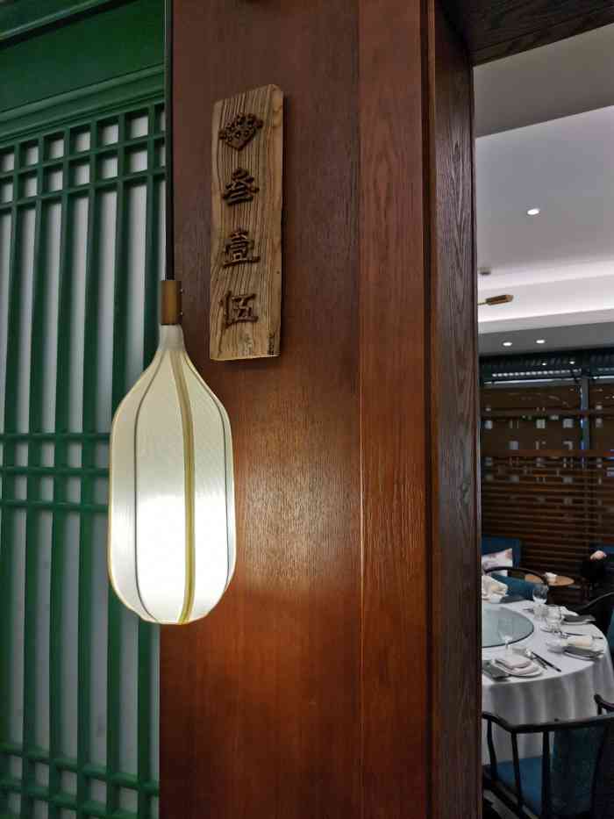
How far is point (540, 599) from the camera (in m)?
3.13
